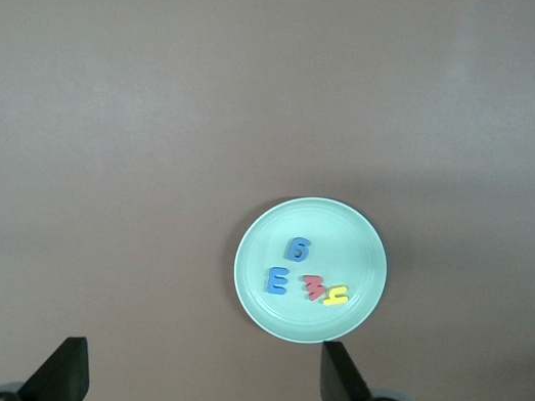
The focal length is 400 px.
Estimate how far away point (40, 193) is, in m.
0.539
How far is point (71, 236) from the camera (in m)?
0.548
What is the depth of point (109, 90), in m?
0.514
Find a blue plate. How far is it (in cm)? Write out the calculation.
Pixel: (310, 265)
Edge pixels: (234, 270), (386, 270)
Size in pixels = 386 − 234 = 152 px
Actual size ≈ 19.9 cm
Depth = focal length × actual size / size in pixels = 400 × 19.9 / 152 = 52.4 cm
